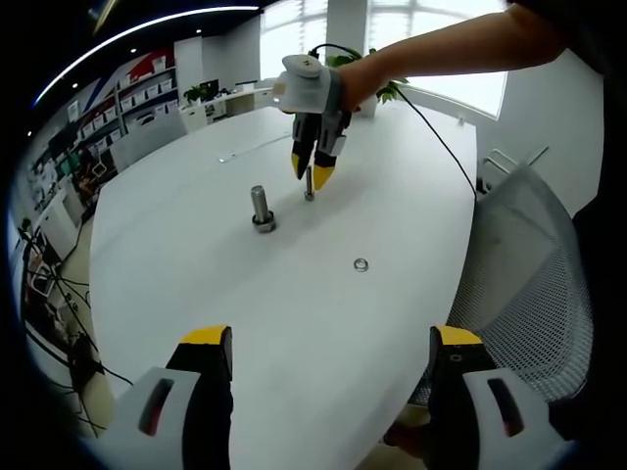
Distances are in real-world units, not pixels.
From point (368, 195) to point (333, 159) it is 11 centimetres.
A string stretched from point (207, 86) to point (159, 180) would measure 241 centimetres.
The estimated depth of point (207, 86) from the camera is 174 centimetres.
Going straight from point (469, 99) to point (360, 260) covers 236 centimetres.
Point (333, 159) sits 28 centimetres from the camera.
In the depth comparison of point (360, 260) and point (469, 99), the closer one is point (360, 260).
